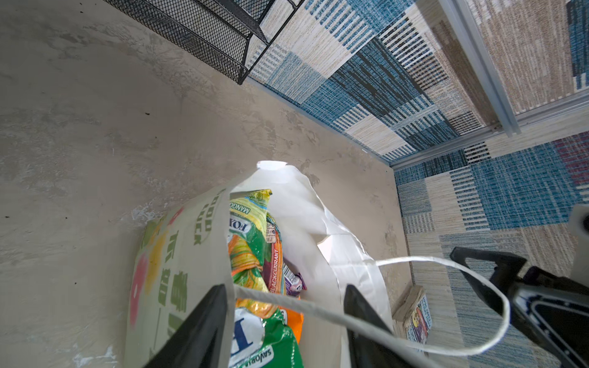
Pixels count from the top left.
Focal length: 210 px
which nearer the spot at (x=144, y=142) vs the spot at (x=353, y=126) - The spot at (x=144, y=142).
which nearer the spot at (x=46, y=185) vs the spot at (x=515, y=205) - The spot at (x=46, y=185).
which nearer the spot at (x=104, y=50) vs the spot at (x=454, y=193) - The spot at (x=104, y=50).
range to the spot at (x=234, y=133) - 44.7 cm.
